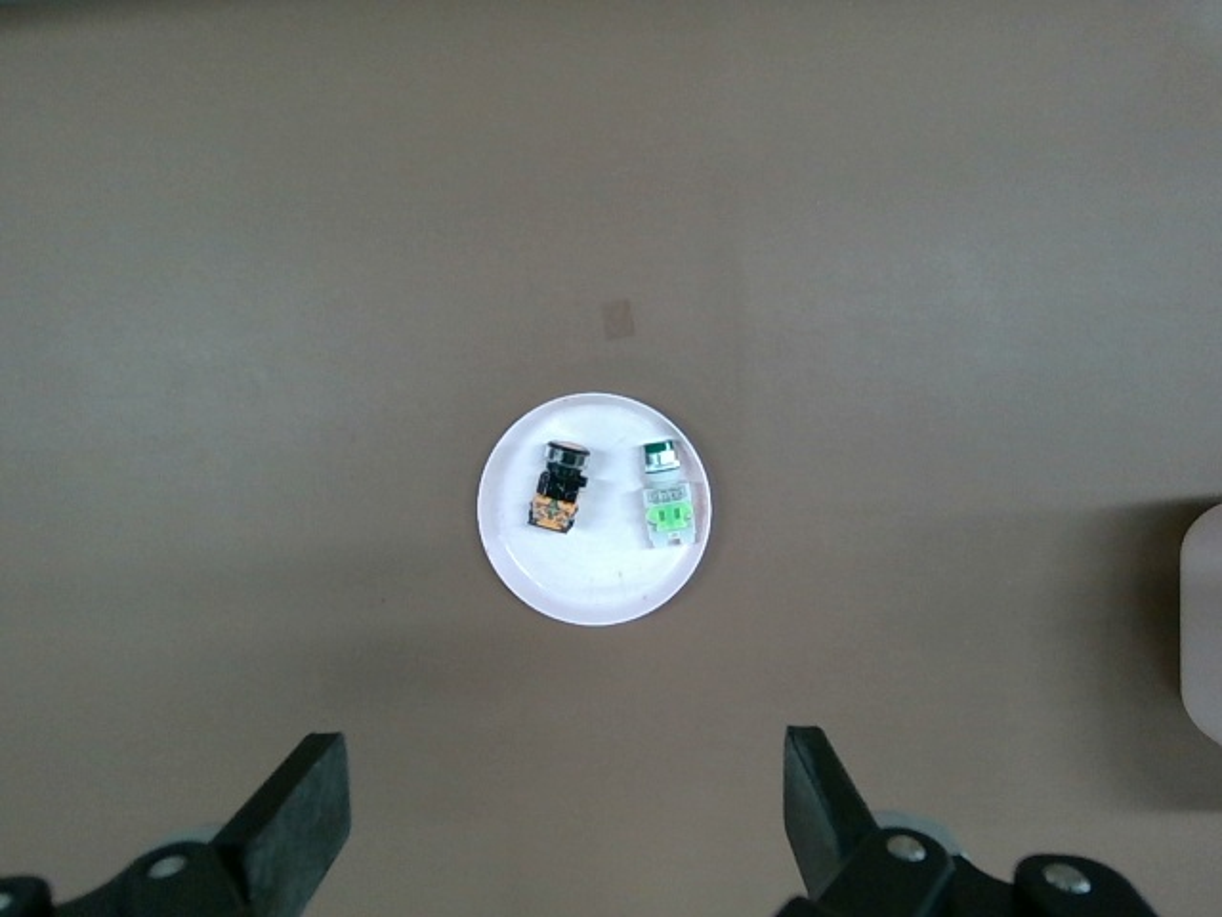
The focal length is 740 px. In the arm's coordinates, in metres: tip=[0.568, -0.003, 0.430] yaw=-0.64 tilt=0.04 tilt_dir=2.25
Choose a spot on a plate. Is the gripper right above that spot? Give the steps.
Plate: pixel (596, 574)
Spot straight below the gripper: (628, 501)
Gap right in the image ≈ -0.027 m
Gap up in the image ≈ -0.059 m
Image right, in the arm's axes = (cos(yaw), sin(yaw)) = (cos(-0.64), sin(-0.64)) = (0.802, -0.597)
Image up, in the arm's axes = (-sin(yaw), cos(yaw)) = (0.597, 0.802)
Move = gap right * image right + gap up * image up = -0.027 * (0.802, -0.597) + (-0.059) * (0.597, 0.802) = (-0.057, -0.031) m
Target = tip + move = (0.568, -0.003) + (-0.057, -0.031) = (0.511, -0.034) m
Distance to move = sqrt((-0.057)^2 + (-0.031)^2) = 0.065 m
Lined up (within 0.02 m)? 0.065 >= 0.02, so no
